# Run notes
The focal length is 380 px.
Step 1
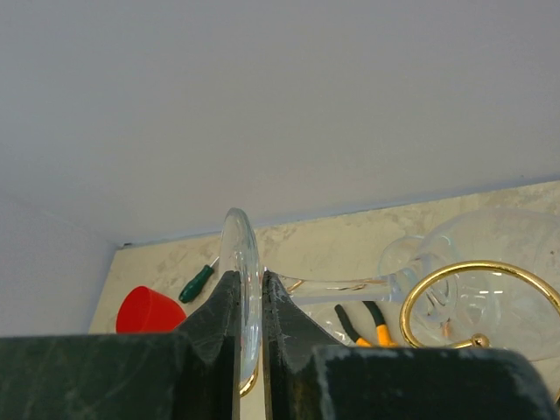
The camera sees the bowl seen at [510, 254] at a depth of 44.8 centimetres.
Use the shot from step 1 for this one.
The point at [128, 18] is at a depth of 32.5 centimetres.
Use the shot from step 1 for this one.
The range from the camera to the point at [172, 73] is 38.6 centimetres.
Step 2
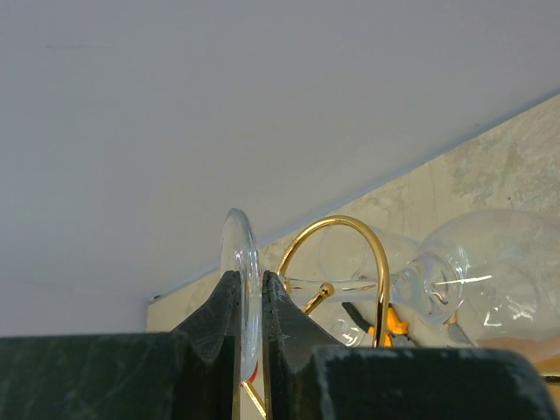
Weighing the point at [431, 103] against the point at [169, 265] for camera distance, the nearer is the point at [431, 103].
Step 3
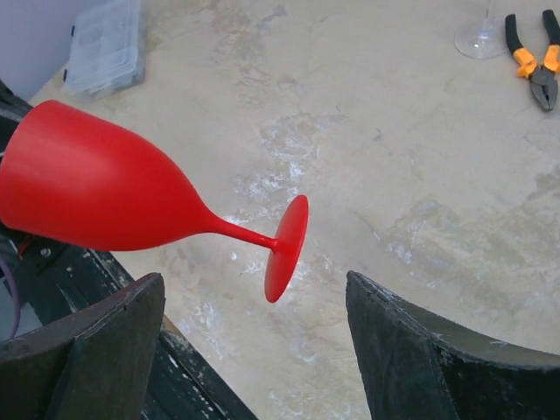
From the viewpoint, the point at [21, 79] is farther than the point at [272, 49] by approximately 12.6 centimetres.
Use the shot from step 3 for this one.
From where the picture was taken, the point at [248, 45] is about 60.7 centimetres away.
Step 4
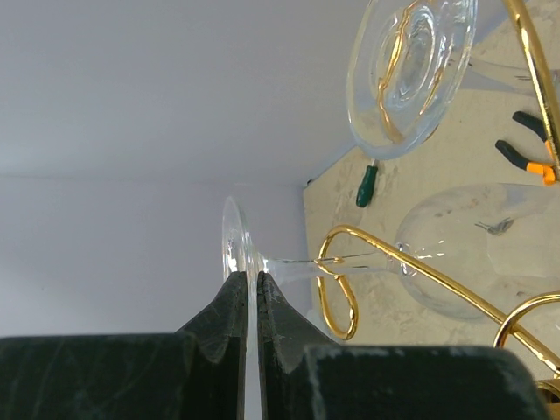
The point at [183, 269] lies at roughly 99.5 centimetres from the camera.
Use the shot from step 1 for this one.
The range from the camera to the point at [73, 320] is 87.8 centimetres.
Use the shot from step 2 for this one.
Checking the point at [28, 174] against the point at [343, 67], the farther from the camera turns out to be the point at [28, 174].
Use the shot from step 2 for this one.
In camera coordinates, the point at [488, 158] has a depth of 46.2 centimetres.
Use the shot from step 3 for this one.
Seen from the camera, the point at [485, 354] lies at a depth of 6.9 centimetres.
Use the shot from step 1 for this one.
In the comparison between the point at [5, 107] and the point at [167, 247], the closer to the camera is the point at [5, 107].
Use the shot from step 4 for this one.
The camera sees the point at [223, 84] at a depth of 61.6 centimetres.
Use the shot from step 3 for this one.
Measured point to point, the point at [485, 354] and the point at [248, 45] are 61.7 centimetres apart.
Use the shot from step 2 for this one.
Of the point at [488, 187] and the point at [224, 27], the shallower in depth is the point at [224, 27].
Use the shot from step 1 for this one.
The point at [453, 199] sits 52.7 centimetres from the camera.
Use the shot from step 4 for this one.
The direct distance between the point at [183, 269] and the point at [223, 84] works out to 55.1 centimetres.
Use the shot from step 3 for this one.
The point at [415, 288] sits 39.0 centimetres from the camera.
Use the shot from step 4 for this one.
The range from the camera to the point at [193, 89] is 61.9 centimetres.
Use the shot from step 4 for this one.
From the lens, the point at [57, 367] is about 3.0 centimetres away.
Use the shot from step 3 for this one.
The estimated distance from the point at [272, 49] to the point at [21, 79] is 51.2 centimetres.
